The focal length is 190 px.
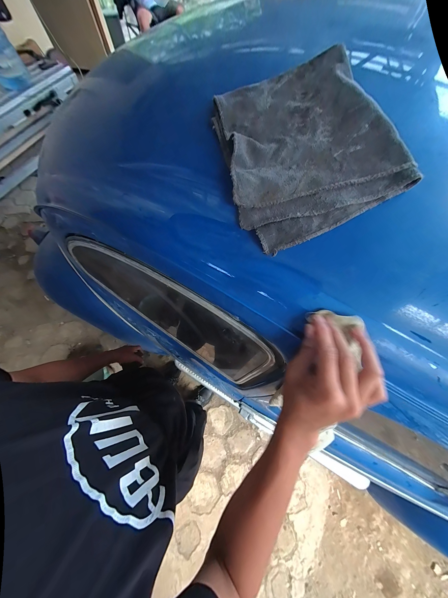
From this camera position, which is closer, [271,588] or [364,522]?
[271,588]

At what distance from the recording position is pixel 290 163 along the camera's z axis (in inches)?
9.11

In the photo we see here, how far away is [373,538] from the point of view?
1.158 meters

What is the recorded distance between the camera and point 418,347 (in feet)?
0.737

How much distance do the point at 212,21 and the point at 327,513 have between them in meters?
2.187

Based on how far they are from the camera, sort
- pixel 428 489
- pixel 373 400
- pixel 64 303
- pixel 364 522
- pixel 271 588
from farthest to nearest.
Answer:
pixel 364 522 > pixel 271 588 > pixel 64 303 > pixel 428 489 > pixel 373 400

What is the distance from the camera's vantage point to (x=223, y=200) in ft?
0.845

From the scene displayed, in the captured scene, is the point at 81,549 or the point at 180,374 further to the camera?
the point at 180,374

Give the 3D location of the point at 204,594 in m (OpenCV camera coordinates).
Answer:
(-0.021, 0.319, 0.208)

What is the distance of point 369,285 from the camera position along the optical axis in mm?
232

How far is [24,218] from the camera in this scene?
70.74 inches

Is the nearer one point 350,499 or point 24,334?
point 350,499

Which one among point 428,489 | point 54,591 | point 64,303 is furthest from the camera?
point 64,303

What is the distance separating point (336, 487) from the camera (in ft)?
4.076

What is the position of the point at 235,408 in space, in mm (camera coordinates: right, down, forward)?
(78, 752, 1327)

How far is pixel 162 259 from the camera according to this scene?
30.4cm

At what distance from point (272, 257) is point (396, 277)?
0.143m

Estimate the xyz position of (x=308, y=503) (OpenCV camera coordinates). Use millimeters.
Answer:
(512, 1243, 1172)

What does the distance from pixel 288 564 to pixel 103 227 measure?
1833 millimetres

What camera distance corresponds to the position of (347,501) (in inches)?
48.12

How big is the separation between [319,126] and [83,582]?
1.582 feet

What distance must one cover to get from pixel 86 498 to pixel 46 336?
1.731 m

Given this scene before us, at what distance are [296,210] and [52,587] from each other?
0.379 m
